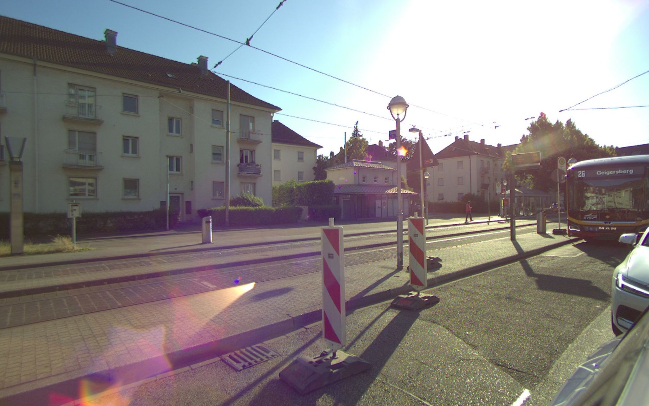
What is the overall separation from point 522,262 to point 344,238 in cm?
819

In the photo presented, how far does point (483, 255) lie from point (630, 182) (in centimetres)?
755

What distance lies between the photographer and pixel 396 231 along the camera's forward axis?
19306 mm

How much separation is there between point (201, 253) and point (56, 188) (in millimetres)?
15969

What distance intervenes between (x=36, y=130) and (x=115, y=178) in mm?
4872

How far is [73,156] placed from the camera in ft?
70.0

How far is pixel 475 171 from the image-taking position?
60504 mm

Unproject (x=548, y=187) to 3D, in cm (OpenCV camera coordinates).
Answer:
(3430, -168, 5045)

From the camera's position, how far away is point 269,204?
31.1m

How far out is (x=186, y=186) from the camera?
2669 cm

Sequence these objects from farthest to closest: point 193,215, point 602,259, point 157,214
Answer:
1. point 193,215
2. point 157,214
3. point 602,259

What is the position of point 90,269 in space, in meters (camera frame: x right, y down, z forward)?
(-5.91, 1.74, 8.65)

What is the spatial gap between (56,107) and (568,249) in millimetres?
27394

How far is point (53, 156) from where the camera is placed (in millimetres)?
20802

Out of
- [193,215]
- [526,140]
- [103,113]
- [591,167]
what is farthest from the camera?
[526,140]

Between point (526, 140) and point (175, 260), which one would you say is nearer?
point (175, 260)

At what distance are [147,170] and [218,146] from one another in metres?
5.99

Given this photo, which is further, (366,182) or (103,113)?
(366,182)

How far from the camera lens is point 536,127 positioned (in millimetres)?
51380

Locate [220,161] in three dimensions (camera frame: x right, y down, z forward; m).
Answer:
(-8.34, -3.06, 28.17)

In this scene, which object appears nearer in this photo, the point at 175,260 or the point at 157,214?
the point at 175,260

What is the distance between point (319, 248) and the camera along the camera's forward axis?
10835mm

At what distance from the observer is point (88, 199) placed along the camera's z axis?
71.9 ft
